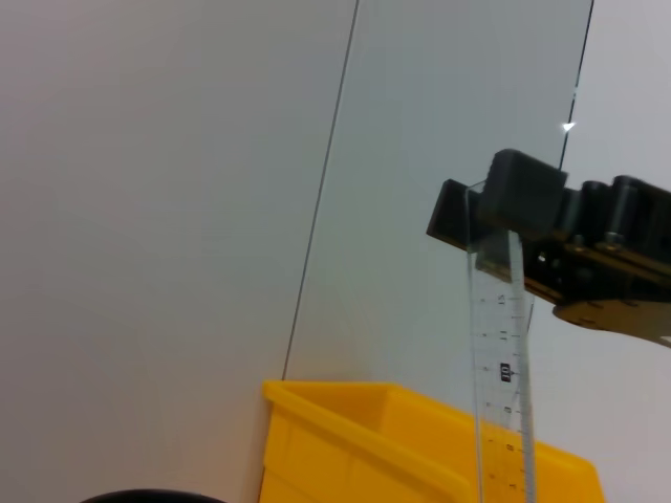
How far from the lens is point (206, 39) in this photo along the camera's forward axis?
1.274 feet

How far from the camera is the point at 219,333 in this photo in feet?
1.40

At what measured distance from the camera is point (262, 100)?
42.5cm

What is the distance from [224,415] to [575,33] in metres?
0.59

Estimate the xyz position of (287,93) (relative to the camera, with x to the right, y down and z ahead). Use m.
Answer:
(-0.028, -0.111, 0.440)

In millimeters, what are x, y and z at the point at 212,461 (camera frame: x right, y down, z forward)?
(-79, 141, 436)

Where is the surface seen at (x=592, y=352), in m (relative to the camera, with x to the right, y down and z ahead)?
(0.295, 0.110, 0.720)

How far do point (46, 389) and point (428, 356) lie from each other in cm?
36.4

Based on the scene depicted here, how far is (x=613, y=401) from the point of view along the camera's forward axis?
2.301ft

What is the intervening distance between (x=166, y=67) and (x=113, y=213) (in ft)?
0.29

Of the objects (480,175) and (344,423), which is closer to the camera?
(344,423)

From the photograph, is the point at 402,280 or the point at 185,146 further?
the point at 402,280

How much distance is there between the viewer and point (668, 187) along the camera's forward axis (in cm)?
69.0

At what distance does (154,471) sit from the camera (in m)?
0.40

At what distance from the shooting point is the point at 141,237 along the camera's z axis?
374 mm

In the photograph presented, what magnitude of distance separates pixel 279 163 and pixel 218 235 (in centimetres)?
6.9

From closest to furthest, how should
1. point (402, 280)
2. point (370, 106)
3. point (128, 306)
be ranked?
point (128, 306), point (370, 106), point (402, 280)

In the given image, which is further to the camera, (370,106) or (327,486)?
(370,106)

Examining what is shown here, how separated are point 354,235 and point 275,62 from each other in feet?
0.49

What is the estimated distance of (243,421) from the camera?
1.480 feet

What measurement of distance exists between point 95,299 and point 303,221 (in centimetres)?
16.2

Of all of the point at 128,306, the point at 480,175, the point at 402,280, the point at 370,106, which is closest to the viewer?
the point at 128,306

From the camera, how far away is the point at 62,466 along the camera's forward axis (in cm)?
36.0
